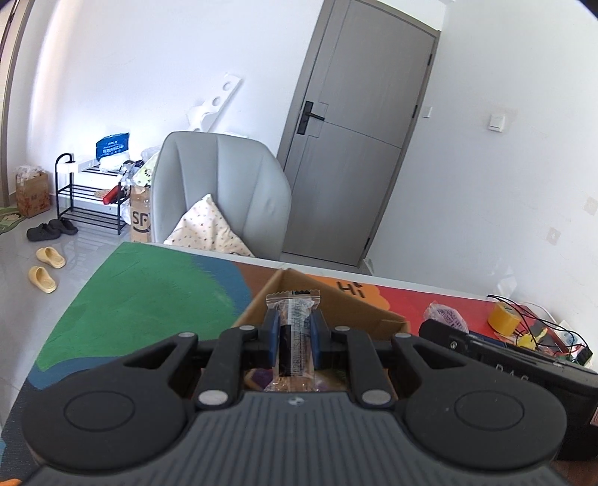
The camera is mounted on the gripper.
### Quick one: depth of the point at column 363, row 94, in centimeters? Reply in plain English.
The z-distance from the camera to the point at column 363, row 94 is 161.8cm.

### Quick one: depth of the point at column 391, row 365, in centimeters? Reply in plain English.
The z-distance from the camera to the point at column 391, row 365 is 9.1cm.

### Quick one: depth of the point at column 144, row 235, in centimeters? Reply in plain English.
The z-distance from the camera to the point at column 144, row 235 is 156.9cm.

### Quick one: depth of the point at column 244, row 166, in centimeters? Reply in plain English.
The z-distance from the camera to the point at column 244, row 166 is 86.8cm.

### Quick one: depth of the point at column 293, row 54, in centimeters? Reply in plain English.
The z-distance from the camera to the point at column 293, row 54 is 145.8cm.

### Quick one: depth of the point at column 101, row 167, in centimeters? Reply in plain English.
The z-distance from the camera to the point at column 101, row 167 is 147.3cm.

